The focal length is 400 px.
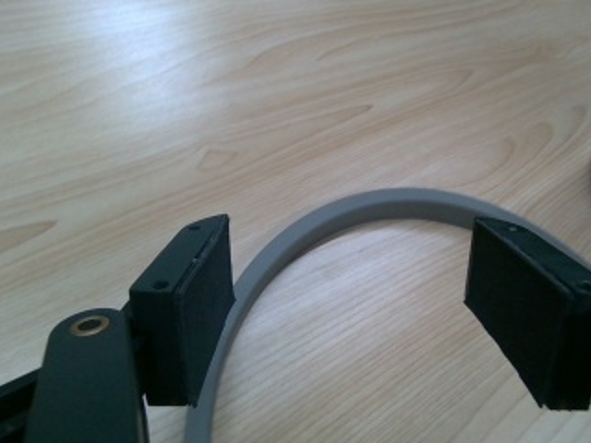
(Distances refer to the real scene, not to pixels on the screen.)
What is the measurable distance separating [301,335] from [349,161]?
0.10 meters

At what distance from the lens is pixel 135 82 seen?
0.21 m

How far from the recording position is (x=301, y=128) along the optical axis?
220mm

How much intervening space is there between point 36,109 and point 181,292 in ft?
0.57

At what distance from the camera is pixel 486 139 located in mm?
245

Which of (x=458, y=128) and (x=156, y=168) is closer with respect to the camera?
(x=156, y=168)

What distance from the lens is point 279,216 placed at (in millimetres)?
187

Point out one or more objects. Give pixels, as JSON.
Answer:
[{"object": "ring", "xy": [386, 200]}]

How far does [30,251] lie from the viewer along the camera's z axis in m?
0.16

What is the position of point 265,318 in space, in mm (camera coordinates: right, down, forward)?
(-12, 39, 161)

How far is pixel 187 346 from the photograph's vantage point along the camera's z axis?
7.1cm

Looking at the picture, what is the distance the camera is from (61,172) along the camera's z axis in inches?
7.06

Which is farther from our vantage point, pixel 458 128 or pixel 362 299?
pixel 458 128

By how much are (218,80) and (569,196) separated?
219mm

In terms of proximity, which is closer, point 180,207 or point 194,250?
point 194,250

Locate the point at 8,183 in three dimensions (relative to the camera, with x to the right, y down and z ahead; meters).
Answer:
(-0.119, -0.016, 0.172)

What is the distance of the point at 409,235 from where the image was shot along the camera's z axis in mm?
195

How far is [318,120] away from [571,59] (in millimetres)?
249
